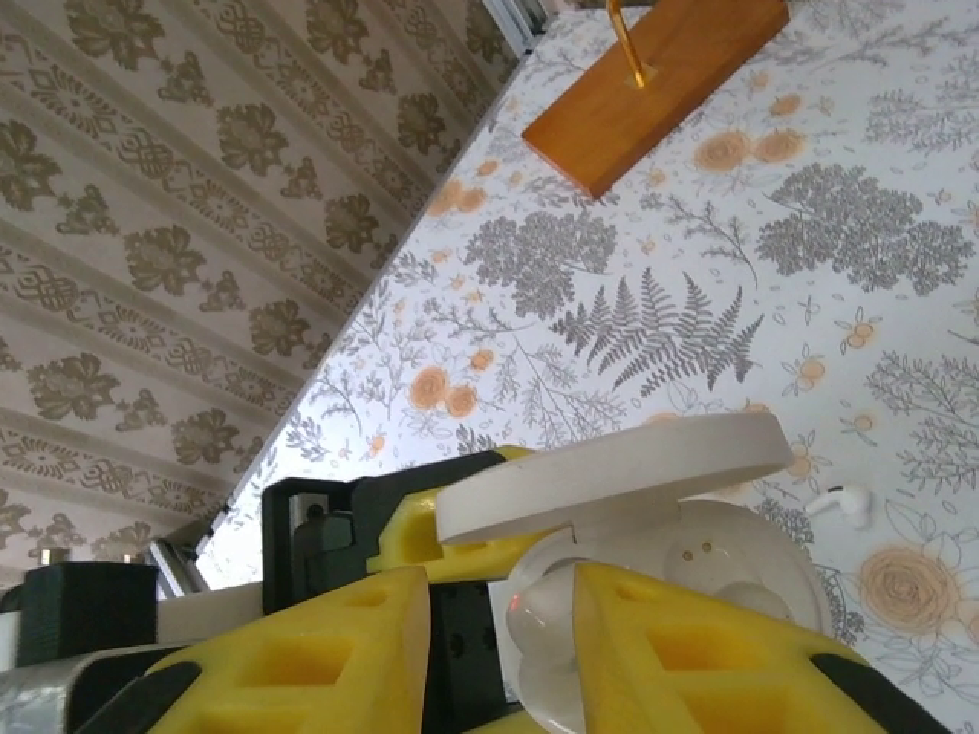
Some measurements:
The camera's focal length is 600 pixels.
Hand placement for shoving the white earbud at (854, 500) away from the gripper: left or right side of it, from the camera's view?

Left.

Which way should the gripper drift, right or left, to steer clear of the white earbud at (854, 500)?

Left.

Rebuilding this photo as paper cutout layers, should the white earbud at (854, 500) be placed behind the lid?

Yes.

